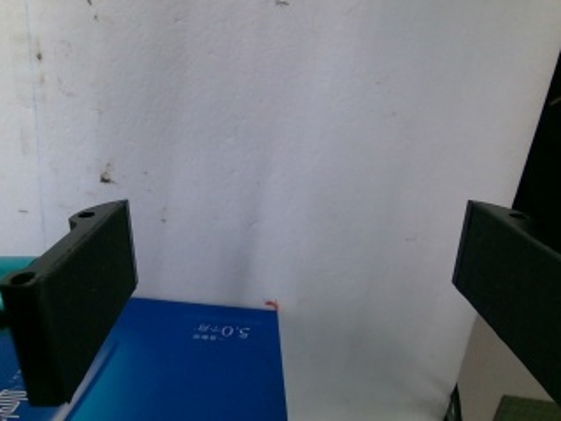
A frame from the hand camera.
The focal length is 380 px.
camera range to pixel (x=186, y=127): 22.2 cm
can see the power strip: no
blue box position in the image: (x=179, y=369)
